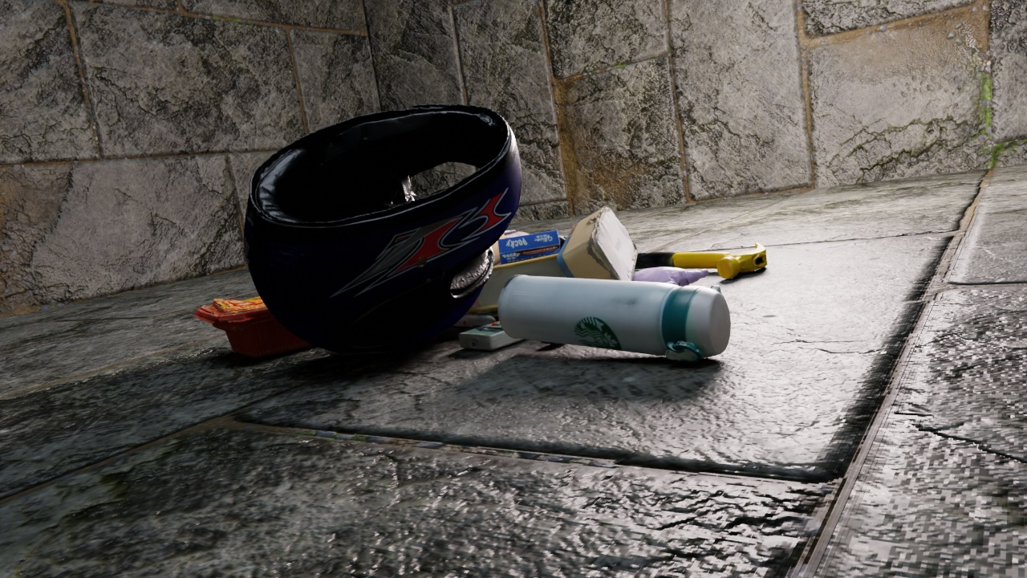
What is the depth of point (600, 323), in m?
0.65
